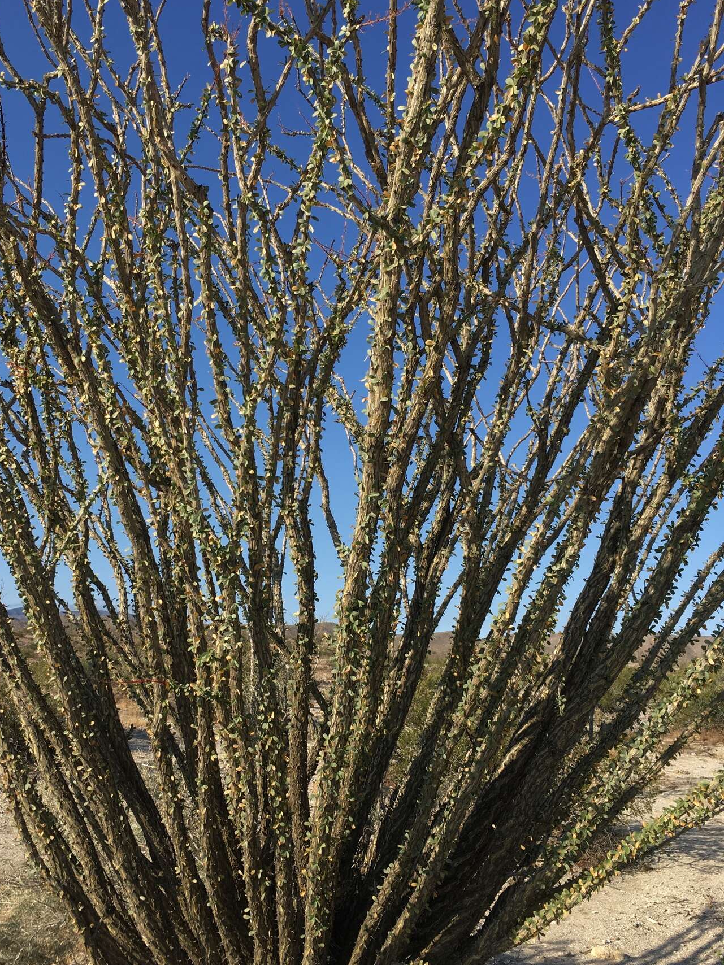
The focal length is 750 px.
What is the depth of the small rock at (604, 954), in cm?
534.4
